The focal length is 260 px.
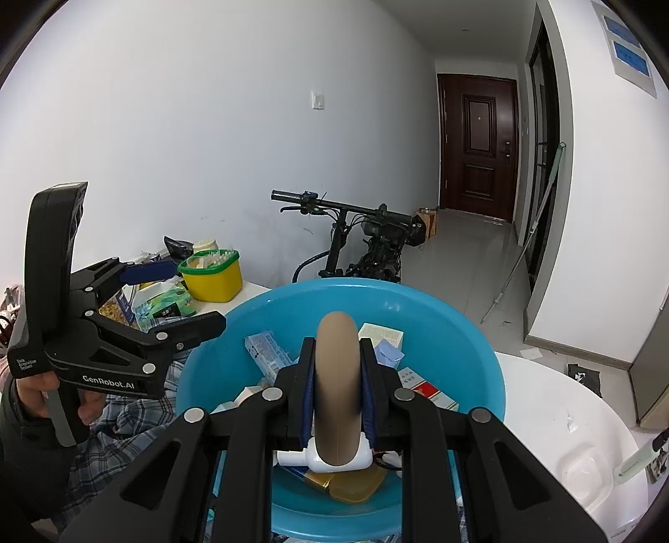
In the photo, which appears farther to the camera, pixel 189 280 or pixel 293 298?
pixel 189 280

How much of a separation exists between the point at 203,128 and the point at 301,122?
0.513 meters

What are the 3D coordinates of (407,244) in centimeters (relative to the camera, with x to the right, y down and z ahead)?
(77.0, -36.8, 257.3)

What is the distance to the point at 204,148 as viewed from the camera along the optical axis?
28.03 inches

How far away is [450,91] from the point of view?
2.662m

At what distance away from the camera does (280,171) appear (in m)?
1.034

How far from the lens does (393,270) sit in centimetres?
155.5

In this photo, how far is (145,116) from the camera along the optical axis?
19.32 inches

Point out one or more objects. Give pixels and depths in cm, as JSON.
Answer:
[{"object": "light blue packet", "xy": [268, 355], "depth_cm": 31.1}, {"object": "blue basin", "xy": [460, 334], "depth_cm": 27.9}, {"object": "tan round disc", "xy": [337, 389], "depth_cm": 8.8}]

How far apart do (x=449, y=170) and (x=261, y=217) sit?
3.340 meters

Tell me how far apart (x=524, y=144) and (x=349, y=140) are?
253.6cm

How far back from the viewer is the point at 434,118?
9.052 ft

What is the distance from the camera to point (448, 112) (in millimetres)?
2856

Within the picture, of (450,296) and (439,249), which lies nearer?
(450,296)

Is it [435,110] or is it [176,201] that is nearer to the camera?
[176,201]

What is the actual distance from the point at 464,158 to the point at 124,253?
3918mm

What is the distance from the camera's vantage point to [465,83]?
2461 mm

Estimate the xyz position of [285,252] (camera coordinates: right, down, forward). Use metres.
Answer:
(-0.222, -0.130, 1.198)
